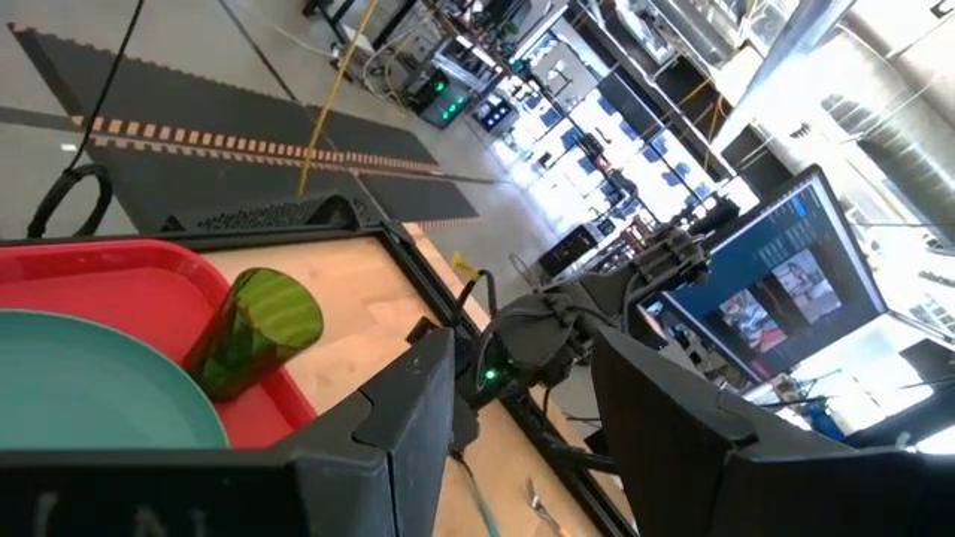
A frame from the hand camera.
Tell me the distance from the viewpoint to the cup. [m]
Answer:
0.420 m
does the tool need to go right to center on the cup
Answer:
no
